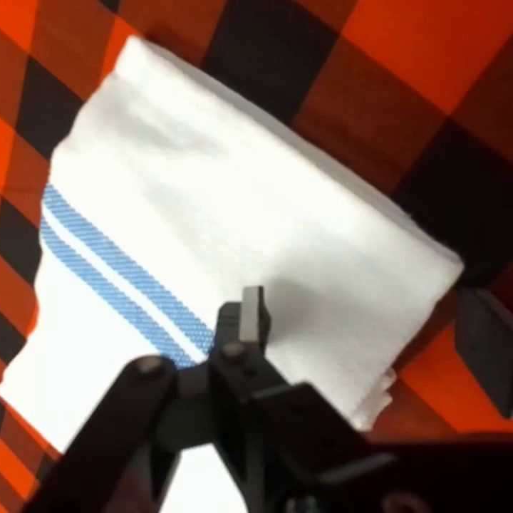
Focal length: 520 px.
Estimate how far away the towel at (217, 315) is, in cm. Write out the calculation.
Real size ~ 14.8 cm
Opposite edges: (42, 204), (375, 416)
Size in pixels = sqrt((375 - 42)**2 + (416 - 204)**2) = 395 px
Distance from the camera = focal length * real size / size in pixels = 520 * 14.8 / 395 = 19.5 cm
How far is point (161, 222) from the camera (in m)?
0.18
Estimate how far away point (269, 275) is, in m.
0.17
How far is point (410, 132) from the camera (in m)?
0.16
